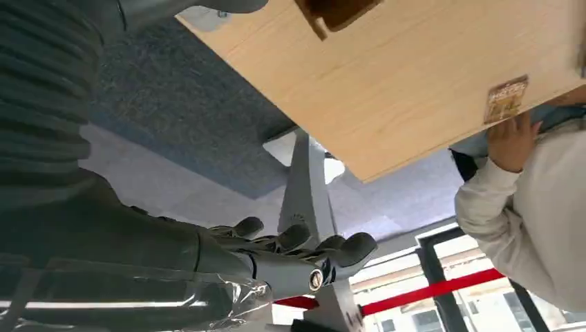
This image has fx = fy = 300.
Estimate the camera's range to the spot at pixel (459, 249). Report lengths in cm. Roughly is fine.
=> approx. 335 cm
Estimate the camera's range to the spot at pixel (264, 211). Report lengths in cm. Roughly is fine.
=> approx. 237 cm
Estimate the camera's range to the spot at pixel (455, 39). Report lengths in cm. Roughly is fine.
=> approx. 37 cm
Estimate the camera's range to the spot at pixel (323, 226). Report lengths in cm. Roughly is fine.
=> approx. 136 cm
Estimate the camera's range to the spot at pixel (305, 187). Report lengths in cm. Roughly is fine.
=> approx. 142 cm
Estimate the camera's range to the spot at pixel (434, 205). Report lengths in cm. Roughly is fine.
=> approx. 284 cm
